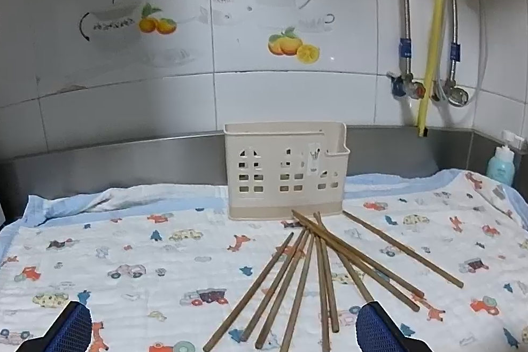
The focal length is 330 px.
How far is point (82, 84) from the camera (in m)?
0.526
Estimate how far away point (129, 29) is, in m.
0.494
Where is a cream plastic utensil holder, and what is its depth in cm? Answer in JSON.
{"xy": [280, 166], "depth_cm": 48.3}
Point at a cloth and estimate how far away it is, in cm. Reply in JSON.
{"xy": [159, 263], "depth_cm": 43.3}
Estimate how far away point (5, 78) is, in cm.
48.9
